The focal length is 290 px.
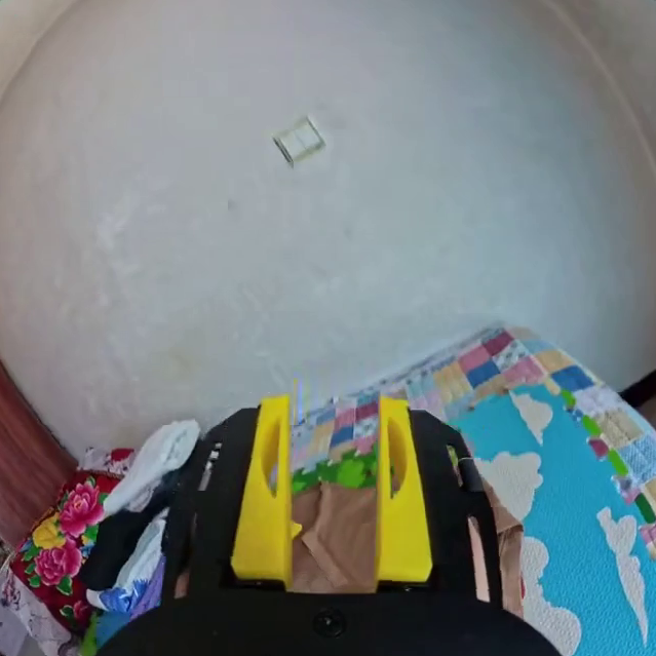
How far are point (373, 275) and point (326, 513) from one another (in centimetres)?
70.6

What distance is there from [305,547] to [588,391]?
73.5cm

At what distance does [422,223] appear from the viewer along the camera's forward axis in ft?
2.805

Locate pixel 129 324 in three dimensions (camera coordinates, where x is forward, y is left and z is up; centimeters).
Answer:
(110.3, 85.7, 5.6)

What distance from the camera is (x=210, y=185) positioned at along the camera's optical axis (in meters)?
0.881

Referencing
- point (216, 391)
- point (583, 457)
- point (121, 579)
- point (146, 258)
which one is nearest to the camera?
point (583, 457)

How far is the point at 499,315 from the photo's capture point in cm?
91.9

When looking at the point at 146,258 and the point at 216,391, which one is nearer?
the point at 146,258

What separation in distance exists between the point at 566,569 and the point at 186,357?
1.308 m

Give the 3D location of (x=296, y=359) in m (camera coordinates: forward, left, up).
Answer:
(1.065, 0.118, -0.114)

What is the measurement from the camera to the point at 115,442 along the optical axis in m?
1.395

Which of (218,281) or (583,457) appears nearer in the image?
(583,457)

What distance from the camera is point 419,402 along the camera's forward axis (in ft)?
2.668

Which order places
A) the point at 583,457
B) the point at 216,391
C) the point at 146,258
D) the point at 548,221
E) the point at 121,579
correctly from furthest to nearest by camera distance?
1. the point at 216,391
2. the point at 146,258
3. the point at 548,221
4. the point at 121,579
5. the point at 583,457

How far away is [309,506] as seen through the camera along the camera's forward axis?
628 millimetres

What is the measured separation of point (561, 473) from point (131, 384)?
63.54 inches

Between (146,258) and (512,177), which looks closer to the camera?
(512,177)

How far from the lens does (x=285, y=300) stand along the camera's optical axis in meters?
0.990

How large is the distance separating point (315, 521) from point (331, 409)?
51.4cm

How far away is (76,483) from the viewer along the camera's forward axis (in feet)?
3.492

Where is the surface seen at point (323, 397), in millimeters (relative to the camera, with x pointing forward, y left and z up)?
(1111, 17, -270)

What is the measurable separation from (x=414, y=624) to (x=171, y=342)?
4.127 feet

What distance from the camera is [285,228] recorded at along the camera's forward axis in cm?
90.8
